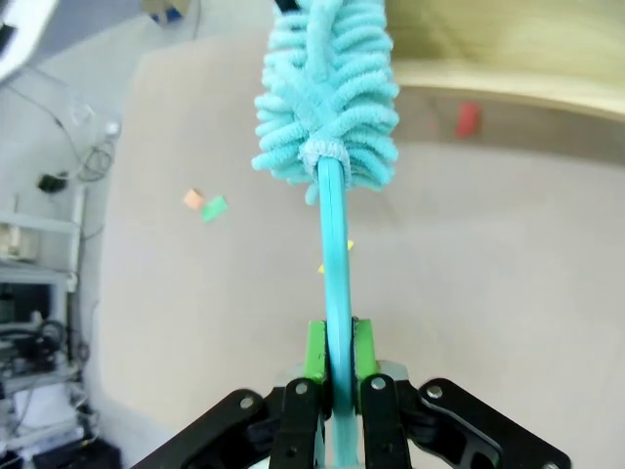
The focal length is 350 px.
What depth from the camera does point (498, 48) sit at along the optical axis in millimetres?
220

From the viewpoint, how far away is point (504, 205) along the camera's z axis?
0.360 meters

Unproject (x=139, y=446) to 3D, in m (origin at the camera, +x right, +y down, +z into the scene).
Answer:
(-0.902, 1.045, 1.431)

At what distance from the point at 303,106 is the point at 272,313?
1.062 ft

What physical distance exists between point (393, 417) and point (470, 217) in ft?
1.075

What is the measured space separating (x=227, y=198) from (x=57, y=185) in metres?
2.056

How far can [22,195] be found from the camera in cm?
192.5

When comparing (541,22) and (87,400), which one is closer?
(541,22)

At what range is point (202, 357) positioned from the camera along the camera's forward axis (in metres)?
0.441

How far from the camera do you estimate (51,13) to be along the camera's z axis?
71.1 cm

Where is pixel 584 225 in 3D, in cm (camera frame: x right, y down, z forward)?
(31.3, -1.8, 33.1)

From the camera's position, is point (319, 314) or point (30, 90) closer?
point (319, 314)

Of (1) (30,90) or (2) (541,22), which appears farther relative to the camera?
(1) (30,90)

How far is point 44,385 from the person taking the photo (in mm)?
1302

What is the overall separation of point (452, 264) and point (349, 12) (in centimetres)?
29.9

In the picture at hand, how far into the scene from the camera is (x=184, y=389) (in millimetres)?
445

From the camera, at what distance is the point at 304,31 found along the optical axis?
0.137 m
